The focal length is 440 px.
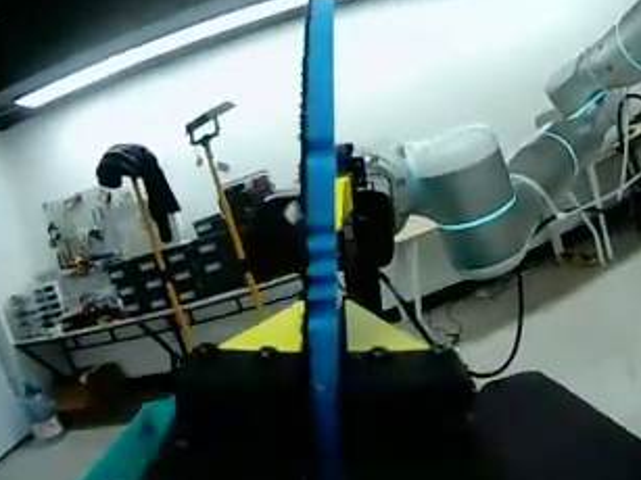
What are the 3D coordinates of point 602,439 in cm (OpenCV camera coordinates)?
(36.4, 28.8, 45.4)

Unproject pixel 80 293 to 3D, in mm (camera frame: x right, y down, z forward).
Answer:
(-1860, 498, 3082)

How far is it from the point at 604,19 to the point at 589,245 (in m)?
2.118

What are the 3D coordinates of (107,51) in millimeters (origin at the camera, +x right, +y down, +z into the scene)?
(-1560, -1298, 2694)

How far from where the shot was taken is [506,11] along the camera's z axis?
3087mm

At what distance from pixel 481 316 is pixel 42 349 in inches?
131.51

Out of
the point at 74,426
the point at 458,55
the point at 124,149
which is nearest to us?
the point at 124,149

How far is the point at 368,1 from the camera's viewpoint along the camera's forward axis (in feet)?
10.099

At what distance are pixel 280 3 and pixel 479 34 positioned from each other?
162.2 centimetres

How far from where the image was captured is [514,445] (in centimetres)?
54.0

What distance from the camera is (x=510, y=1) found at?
3.079 m

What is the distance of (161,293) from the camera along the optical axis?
273.5cm

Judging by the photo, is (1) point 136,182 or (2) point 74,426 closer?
(1) point 136,182

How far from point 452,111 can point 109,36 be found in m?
2.728

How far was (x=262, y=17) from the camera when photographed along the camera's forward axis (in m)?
2.938

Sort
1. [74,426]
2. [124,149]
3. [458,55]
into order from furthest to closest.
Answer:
[458,55] → [74,426] → [124,149]

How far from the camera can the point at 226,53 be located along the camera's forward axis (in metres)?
3.118

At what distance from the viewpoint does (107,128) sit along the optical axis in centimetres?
317.9

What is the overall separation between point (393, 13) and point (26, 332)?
3.846m

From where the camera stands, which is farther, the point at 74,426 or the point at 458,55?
the point at 458,55

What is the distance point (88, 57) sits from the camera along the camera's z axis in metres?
2.695

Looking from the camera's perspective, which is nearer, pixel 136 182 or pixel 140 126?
pixel 136 182

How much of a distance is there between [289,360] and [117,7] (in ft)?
11.796
